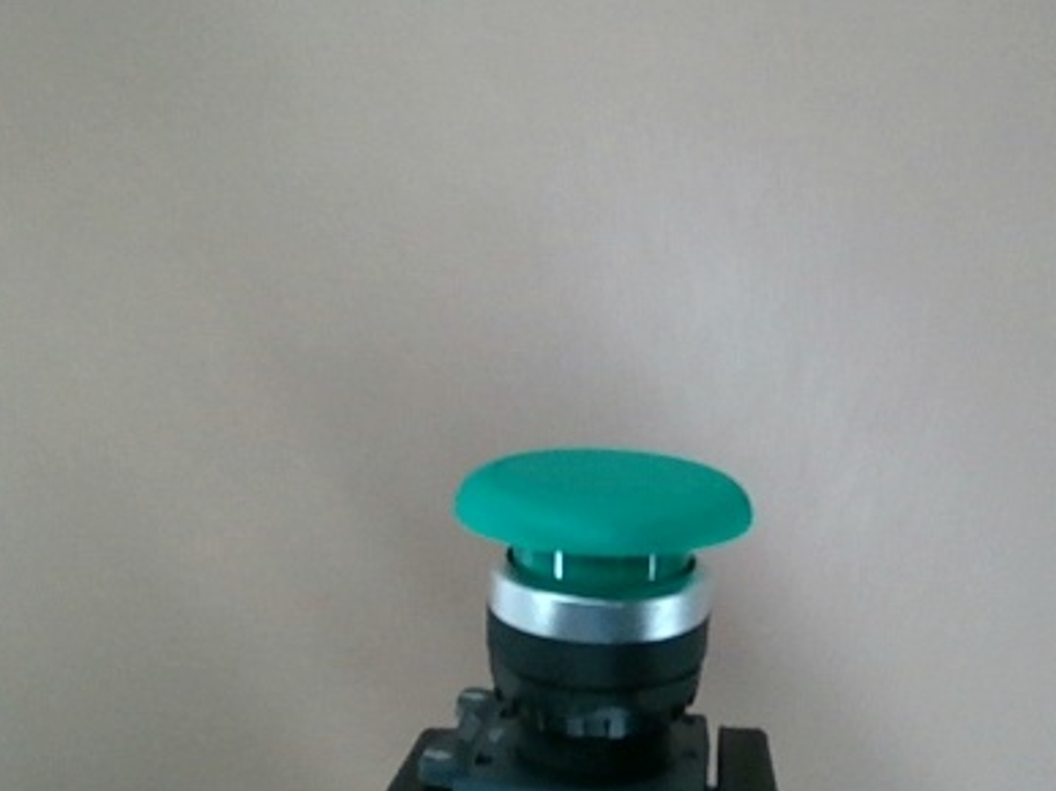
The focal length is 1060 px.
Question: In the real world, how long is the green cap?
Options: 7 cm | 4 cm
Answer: 4 cm

